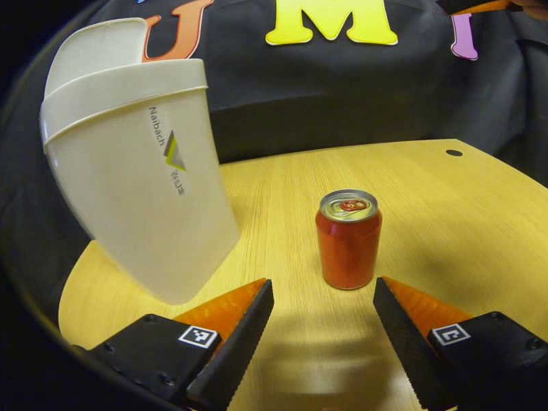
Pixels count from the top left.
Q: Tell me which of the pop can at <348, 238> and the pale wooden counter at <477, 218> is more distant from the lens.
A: The pale wooden counter.
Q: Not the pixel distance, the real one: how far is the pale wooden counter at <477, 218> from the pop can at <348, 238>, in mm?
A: 292 mm.
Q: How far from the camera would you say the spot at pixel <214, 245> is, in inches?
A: 11.0 in.
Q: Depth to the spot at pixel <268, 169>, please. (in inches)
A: 21.5 in.
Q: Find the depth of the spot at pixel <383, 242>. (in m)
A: 0.265 m.
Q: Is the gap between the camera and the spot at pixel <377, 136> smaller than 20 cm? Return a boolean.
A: False
